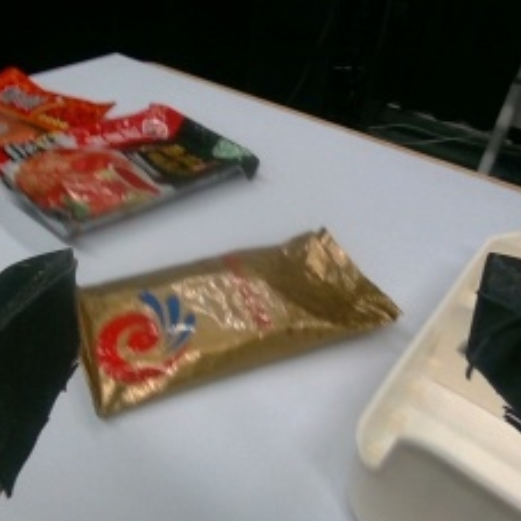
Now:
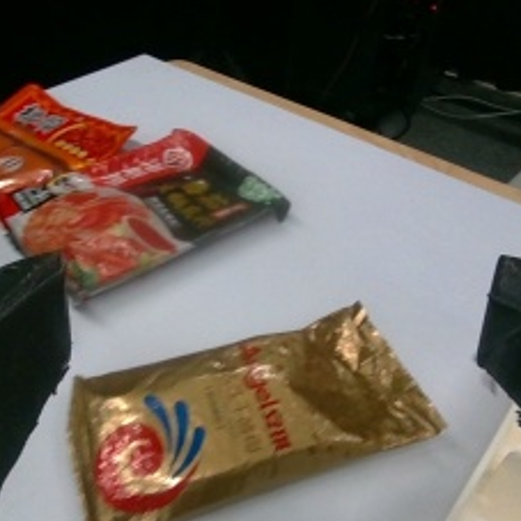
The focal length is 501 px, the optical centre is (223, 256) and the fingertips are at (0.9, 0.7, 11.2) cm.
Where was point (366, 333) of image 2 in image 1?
[331, 251]
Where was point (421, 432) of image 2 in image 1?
[380, 320]
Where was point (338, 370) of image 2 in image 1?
[309, 278]
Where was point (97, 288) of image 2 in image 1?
[88, 220]
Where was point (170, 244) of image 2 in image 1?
[153, 187]
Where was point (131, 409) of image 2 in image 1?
[127, 303]
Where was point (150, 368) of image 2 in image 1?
[142, 275]
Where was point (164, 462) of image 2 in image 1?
[159, 341]
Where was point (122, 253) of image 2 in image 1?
[110, 191]
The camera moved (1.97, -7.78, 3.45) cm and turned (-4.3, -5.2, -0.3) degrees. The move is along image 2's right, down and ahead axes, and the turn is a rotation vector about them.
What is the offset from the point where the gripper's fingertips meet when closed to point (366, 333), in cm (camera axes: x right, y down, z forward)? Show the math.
Same point in image 1: (331, 251)
Lens distortion: small
Corrected for the turn = (331, 251) rotated by (4.3, 5.2, 0.3) degrees = (380, 213)
Shift in y = 213 - 333 = -120 px
Pixels from centre = 213 - 256 = -43 px
Depth = (focal length * move down - pixels from centre * move ahead) / shift = (501 * (-7.78) - (-43) * 3.45) / (-120) = (-3897.78 - (-148.35)) / (-120) = -3749.43 / (-120) = 31.2 cm
Right of the camera = (x - centre x) * depth / focal length = (366 - 223) * 31.2 / 501 = 8.9 cm
Down from the camera = (y - centre y) * depth / focal length = (333 - 256) * 31.2 / 501 = 4.8 cm
Offset = (right, down, depth) - fingertips = (8.9, 4.8, 31.2) - (0.9, 0.7, 11.2) = (8.0, 4.1, 20.0) cm
Between the fingers? no
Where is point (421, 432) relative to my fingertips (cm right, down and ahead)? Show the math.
Same point in image 1: (380, 320)
Lens distortion: small
Corrected for the turn = (380, 320) rotated by (4.3, 5.2, 0.3) degrees = (430, 285)
Shift in y = 285 - 432 = -147 px
Pixels from centre = 285 - 256 = 29 px
Depth = (focal length * move down - pixels from centre * move ahead) / shift = (501 * (-7.78) - 29 * 3.45) / (-147) = (-3897.78 - 100.05) / (-147) = -3997.83 / (-147) = 27.2 cm
Right of the camera ~ 10.8 cm
Down from the camera ~ 9.7 cm
Offset = (right, down, depth) - fingertips = (10.8, 9.7, 27.2) - (0.9, 0.7, 11.2) = (9.9, 9.0, 16.0) cm
Between the fingers? no
